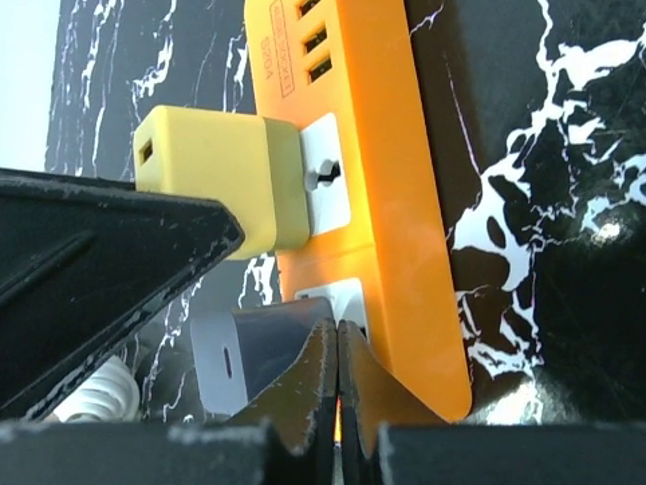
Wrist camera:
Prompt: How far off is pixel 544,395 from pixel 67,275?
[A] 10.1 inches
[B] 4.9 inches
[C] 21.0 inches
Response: B

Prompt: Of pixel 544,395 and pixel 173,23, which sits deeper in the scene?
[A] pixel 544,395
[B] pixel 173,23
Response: B

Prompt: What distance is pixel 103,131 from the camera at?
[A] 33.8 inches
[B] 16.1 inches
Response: B

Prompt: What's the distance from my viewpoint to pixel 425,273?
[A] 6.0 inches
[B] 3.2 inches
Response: A

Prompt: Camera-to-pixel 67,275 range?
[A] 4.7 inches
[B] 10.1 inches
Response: A

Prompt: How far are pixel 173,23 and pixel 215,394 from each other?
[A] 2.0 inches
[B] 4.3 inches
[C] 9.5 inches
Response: C

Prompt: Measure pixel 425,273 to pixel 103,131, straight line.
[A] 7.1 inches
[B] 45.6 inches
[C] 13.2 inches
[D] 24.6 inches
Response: C

